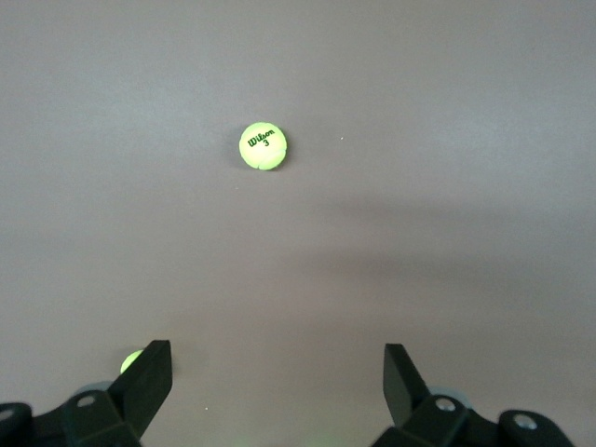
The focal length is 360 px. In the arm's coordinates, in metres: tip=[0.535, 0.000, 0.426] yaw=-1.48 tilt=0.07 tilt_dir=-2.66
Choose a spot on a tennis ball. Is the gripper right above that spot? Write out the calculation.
Tennis ball: pixel (264, 144)
Going straight down, the gripper lands at: (287, 225)
Error right in the image ~ -0.030 m
Error up in the image ~ 0.125 m
Image right, in the arm's axes = (cos(yaw), sin(yaw)) = (cos(-1.48), sin(-1.48)) = (0.091, -0.996)
Image up, in the arm's axes = (-sin(yaw), cos(yaw)) = (0.996, 0.091)
Move = error right * image right + error up * image up = -0.030 * (0.091, -0.996) + 0.125 * (0.996, 0.091) = (0.122, 0.041) m
Goal = tip + move = (0.535, 0.000) + (0.122, 0.041) = (0.657, 0.041) m
Distance to move = sqrt(0.122**2 + 0.041**2) = 0.129 m
Lined up (within 0.02 m)? 0.129 >= 0.02, so no
